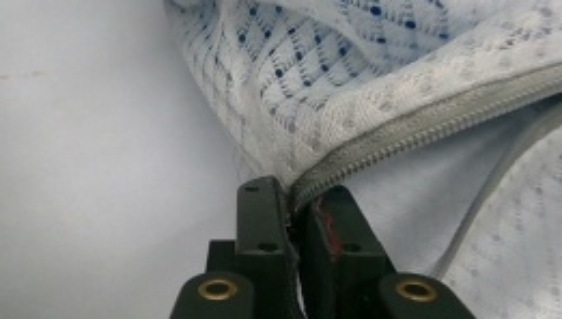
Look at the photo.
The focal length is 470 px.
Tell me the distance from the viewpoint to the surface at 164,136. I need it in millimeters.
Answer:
160 millimeters
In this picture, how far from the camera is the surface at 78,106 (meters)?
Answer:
0.169 meters
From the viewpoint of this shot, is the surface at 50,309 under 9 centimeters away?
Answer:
No
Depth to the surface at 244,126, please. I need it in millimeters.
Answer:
135 millimeters
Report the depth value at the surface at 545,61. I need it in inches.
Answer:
4.0 inches
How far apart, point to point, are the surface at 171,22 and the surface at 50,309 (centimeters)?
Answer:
10.7 centimeters
